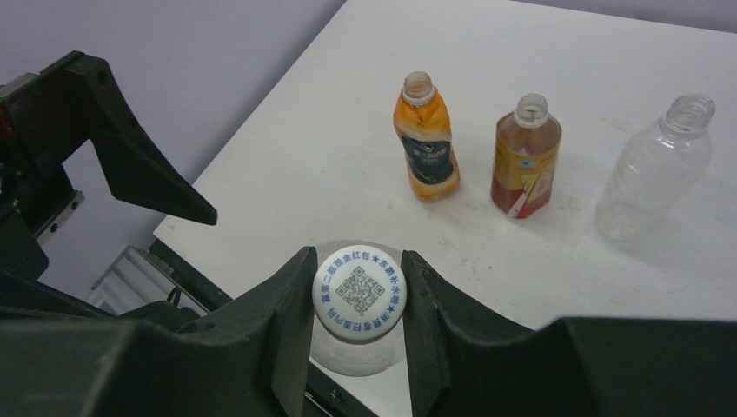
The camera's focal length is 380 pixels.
| the spot at (x=694, y=38) camera distance (centimeters) | 54.6 |
| camera range to the spot at (x=199, y=311) (centimeters) | 56.9 |
| the spot at (x=314, y=223) depth value (centimeters) | 58.2 |
| the spot at (x=304, y=234) distance from lens (centimeters) | 57.7 |
